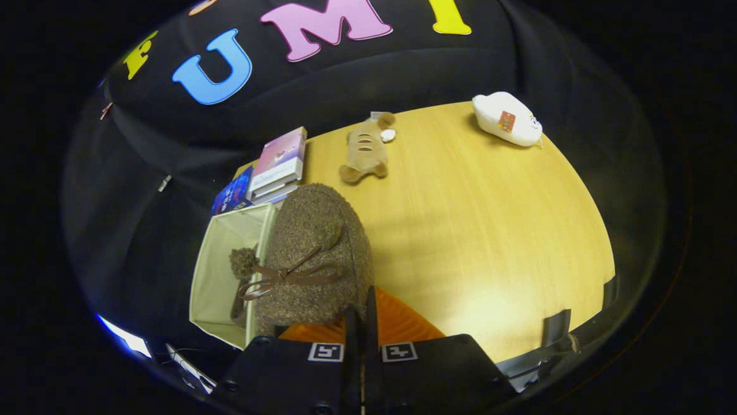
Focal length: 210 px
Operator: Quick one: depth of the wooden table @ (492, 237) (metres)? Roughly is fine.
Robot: 0.33 metres
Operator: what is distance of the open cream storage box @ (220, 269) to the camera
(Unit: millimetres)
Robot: 347 millimetres
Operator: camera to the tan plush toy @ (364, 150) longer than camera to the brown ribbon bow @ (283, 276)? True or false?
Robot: true
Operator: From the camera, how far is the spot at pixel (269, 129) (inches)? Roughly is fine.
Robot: 27 inches
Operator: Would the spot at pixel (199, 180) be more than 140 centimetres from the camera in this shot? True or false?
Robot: false
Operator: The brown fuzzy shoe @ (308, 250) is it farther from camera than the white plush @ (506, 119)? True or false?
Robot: false
